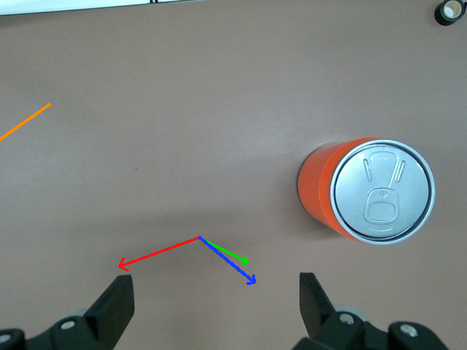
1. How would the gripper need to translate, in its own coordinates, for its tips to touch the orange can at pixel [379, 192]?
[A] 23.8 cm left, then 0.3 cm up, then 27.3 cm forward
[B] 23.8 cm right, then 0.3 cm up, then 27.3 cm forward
[B] 23.8 cm right, then 0.3 cm up, then 27.3 cm forward
